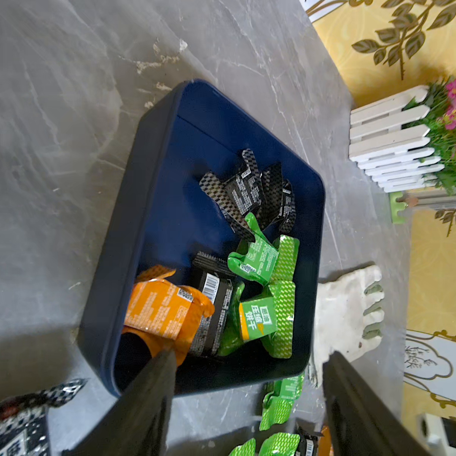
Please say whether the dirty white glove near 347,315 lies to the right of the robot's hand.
yep

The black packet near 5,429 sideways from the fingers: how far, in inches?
left: 4.6 in

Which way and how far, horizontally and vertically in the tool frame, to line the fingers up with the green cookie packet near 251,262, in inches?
right: 0.3 in, down: 2.2 in

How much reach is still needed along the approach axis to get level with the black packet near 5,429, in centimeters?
0.6 cm

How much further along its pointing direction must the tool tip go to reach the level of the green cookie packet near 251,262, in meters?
0.141 m

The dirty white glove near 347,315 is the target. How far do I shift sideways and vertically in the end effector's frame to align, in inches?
right: 6.5 in, down: 8.7 in

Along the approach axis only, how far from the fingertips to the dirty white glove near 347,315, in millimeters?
236 mm

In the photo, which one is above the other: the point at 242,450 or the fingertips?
the fingertips

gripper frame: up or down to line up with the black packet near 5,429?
down

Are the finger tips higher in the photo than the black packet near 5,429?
yep

